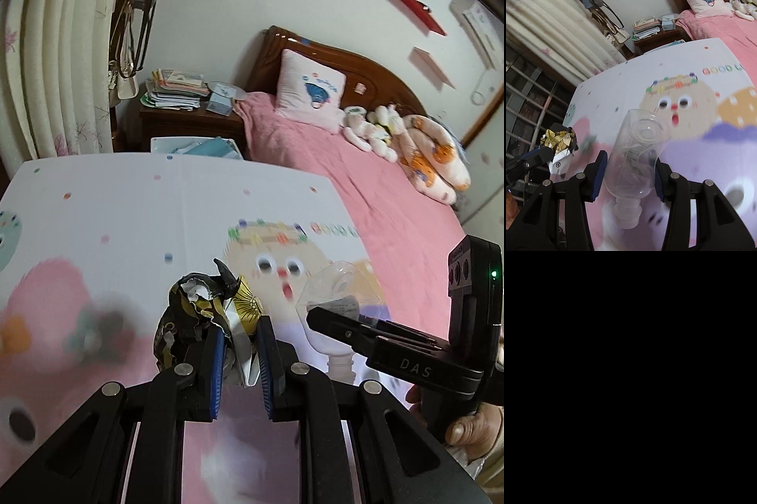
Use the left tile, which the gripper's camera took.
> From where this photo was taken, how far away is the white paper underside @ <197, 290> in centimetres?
12.1
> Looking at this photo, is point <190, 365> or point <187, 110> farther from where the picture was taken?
point <187, 110>
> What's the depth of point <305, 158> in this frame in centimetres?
91.5
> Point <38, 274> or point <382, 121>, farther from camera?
point <382, 121>
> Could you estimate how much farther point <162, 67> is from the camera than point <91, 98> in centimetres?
40.8
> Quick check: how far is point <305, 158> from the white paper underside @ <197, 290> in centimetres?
92.7
